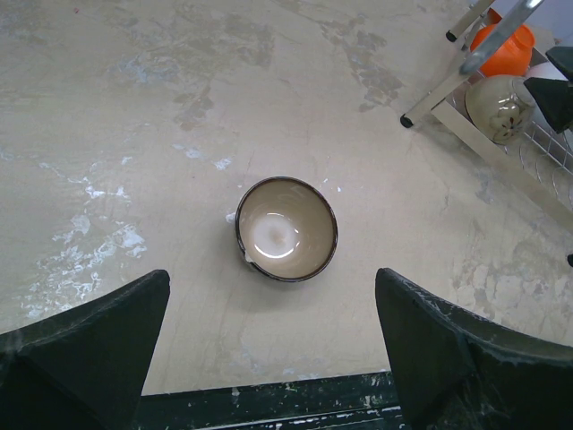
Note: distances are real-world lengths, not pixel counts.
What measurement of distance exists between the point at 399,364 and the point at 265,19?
0.53 m

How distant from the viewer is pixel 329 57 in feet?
1.76

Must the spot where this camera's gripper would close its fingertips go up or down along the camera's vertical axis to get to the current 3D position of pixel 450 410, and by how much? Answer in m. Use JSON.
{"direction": "down", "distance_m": 0.019}

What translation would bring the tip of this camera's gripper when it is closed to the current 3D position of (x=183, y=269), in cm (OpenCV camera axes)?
(-10.6, 2.9, 22.0)

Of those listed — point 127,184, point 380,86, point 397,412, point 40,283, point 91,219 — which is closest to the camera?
point 40,283

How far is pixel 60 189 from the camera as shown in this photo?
0.35 metres

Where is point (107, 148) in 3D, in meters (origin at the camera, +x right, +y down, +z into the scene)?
(-0.200, -0.076, 0.378)

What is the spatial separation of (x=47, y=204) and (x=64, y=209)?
0.02 metres

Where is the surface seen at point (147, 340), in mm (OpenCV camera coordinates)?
(-53, 45, 127)

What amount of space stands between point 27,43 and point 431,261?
0.56 metres

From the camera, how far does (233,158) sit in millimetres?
427

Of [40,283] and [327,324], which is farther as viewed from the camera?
[327,324]

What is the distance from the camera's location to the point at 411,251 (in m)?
0.48

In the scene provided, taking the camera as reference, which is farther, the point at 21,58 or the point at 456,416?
the point at 21,58

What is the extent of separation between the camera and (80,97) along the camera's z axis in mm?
383

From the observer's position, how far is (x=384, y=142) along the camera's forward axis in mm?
524

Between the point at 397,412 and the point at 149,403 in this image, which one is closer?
the point at 149,403

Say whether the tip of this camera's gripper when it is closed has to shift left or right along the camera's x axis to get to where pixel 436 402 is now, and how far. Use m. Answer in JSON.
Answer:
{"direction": "right", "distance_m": 0.044}

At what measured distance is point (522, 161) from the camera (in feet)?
2.07

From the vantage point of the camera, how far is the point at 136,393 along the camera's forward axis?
0.388ft

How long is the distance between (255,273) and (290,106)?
0.781 feet

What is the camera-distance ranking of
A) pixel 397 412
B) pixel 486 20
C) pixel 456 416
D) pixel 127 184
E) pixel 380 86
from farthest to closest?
pixel 486 20, pixel 380 86, pixel 397 412, pixel 127 184, pixel 456 416

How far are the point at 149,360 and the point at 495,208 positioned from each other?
0.59 metres

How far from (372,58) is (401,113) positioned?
0.345ft

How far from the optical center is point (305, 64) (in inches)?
20.32

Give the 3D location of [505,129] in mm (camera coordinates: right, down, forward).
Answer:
(331, -137, 532)

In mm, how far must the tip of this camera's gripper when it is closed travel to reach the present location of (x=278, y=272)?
229
